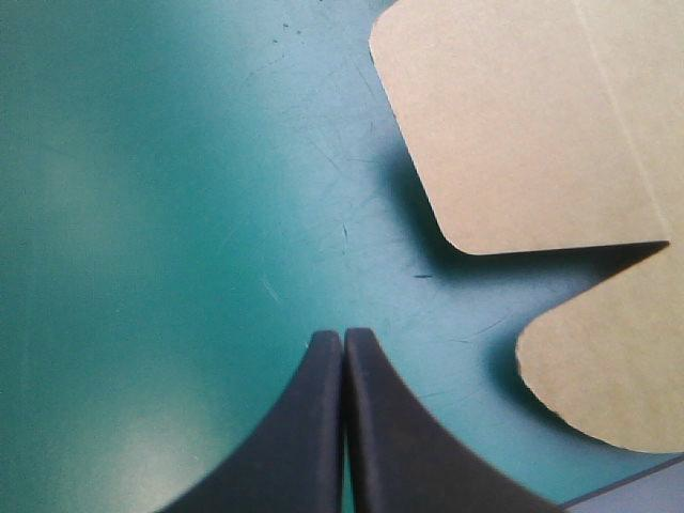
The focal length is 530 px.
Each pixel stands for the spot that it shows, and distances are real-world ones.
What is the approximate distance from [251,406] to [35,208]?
7.28 inches

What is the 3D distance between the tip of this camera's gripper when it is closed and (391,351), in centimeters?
17.5

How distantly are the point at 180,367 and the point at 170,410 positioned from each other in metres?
0.02

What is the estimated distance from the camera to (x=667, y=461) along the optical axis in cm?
26.4

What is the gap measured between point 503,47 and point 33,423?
31.0 cm

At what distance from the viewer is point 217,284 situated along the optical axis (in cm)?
30.9

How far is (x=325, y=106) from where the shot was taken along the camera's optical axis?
33.6 cm

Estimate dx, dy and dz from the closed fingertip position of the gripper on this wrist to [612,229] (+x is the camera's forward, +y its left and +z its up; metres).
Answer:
(0.098, -0.111, 0.032)

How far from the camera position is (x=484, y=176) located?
0.23m

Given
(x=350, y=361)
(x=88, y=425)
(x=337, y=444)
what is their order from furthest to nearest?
(x=88, y=425), (x=350, y=361), (x=337, y=444)

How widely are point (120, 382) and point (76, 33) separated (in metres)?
0.24

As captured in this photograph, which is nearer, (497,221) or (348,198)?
(497,221)

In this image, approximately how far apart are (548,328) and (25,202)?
1.029 feet

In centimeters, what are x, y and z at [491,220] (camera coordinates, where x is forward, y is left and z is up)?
(23.5, -6.8, 0.4)

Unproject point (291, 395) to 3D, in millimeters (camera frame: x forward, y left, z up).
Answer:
(88, 8, -27)

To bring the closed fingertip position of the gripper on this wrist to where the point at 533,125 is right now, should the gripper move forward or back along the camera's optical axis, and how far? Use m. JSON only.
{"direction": "forward", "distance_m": 0.103}

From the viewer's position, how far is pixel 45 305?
315 mm

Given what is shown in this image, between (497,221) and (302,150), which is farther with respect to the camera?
(302,150)

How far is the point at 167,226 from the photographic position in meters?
0.32

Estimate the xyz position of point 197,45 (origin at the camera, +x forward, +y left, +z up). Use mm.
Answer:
(358, 95, 125)

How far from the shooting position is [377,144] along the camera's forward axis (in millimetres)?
326

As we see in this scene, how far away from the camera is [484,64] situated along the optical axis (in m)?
0.23

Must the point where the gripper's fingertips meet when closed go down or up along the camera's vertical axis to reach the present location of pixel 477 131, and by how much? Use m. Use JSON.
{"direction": "up", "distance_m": 0.075}

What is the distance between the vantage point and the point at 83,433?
29.2 centimetres

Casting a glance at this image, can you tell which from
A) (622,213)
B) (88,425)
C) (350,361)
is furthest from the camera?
(88,425)

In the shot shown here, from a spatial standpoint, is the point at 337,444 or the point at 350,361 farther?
the point at 350,361

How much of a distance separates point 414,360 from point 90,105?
0.26 metres
